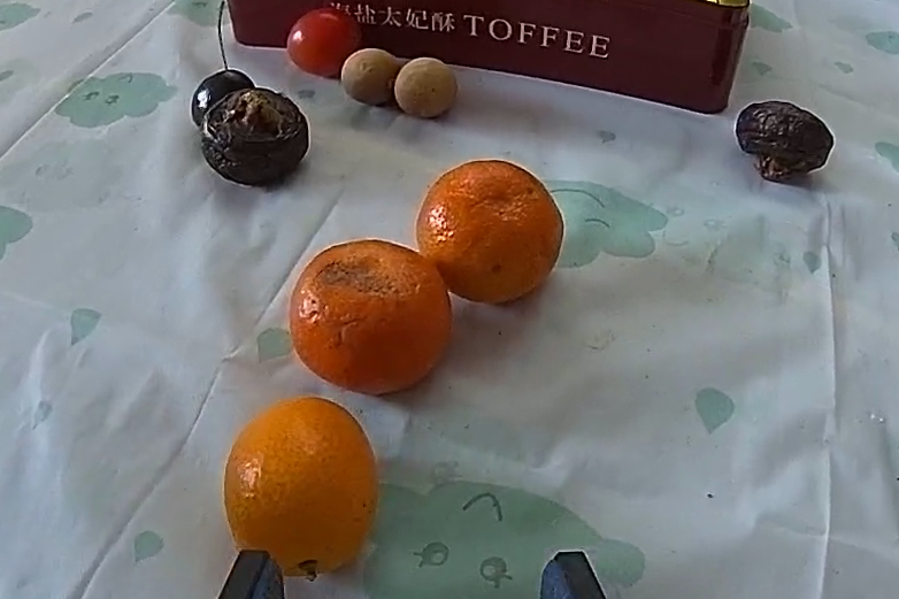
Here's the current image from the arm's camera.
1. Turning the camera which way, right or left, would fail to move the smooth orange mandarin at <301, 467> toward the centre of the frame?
right
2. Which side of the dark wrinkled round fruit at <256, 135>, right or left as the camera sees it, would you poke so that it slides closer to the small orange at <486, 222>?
left
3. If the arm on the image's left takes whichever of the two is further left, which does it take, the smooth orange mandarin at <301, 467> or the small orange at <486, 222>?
the smooth orange mandarin
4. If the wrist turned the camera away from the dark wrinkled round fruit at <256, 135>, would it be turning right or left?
right
